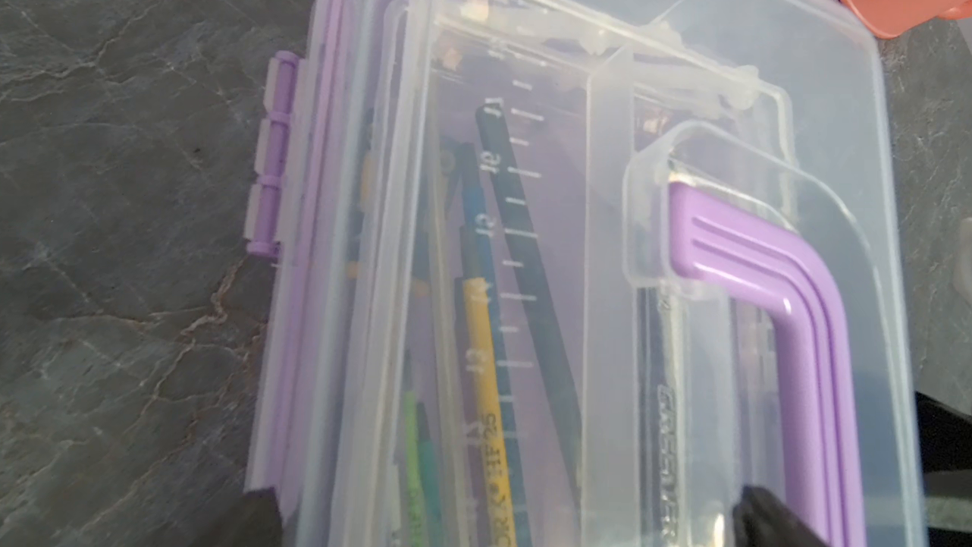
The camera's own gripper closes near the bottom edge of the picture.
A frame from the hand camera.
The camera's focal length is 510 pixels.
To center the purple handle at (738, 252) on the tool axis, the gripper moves 5.3 centimetres to the right and 3.4 centimetres up.
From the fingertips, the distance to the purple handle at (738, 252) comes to 7.2 centimetres.
